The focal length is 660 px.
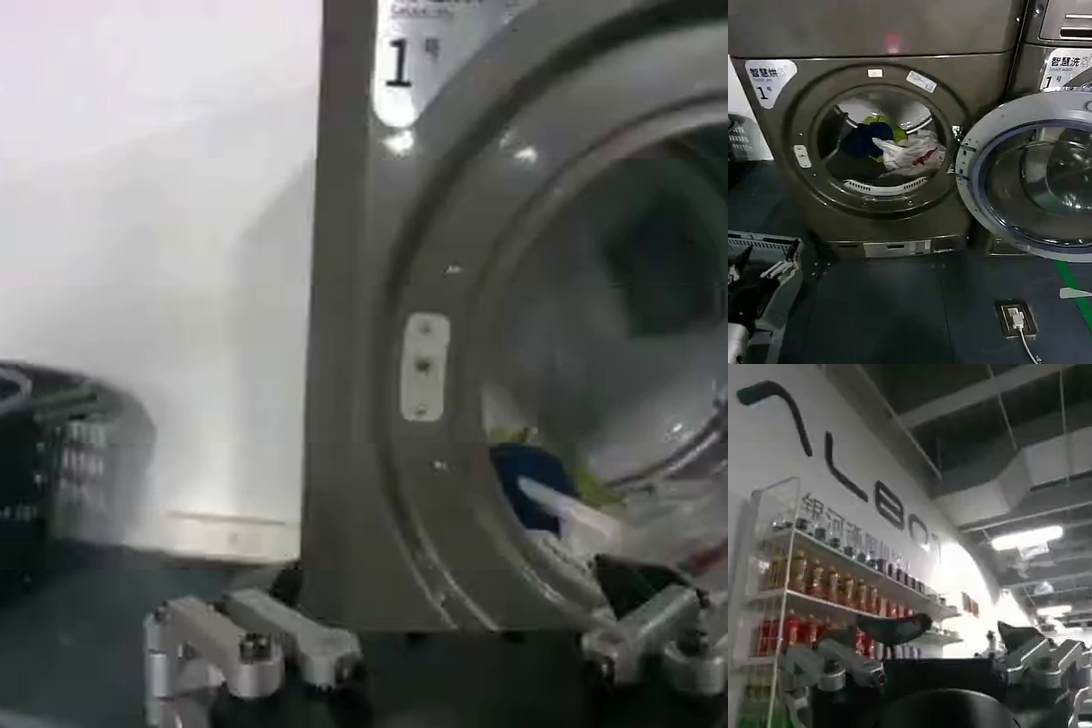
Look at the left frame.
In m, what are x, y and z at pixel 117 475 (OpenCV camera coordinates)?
(-0.028, 0.013, 0.076)

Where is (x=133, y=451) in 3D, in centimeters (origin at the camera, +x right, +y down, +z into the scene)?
(-2.6, 1.0, 7.6)

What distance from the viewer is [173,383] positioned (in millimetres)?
73

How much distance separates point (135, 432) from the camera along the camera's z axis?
0.07 m

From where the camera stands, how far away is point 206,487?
75mm

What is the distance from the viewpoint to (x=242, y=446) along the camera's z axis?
74 millimetres

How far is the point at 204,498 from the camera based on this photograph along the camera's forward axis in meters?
0.07

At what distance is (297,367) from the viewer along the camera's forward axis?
71mm

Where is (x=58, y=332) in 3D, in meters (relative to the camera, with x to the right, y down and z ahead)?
(-0.034, -0.003, 0.074)

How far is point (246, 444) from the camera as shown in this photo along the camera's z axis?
0.07 meters

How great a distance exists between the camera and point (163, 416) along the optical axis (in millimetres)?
74

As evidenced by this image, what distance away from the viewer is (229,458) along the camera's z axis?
74 mm
